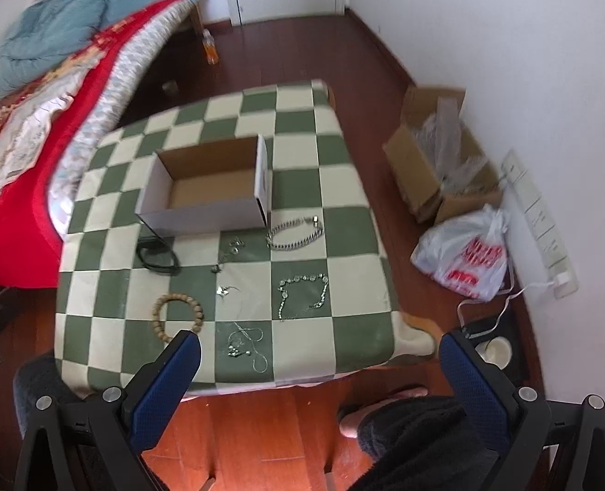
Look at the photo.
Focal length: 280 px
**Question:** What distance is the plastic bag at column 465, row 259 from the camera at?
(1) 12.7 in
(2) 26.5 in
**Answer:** 2

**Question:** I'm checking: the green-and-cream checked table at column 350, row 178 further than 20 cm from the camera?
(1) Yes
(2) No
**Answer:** 1

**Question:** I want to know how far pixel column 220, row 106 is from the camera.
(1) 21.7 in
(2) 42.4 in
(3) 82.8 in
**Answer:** 1

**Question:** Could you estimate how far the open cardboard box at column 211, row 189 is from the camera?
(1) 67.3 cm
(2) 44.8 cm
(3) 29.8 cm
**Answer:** 2

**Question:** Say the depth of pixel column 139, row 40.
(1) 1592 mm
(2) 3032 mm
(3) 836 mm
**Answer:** 3

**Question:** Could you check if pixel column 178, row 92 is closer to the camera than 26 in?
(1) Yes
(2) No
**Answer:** 2

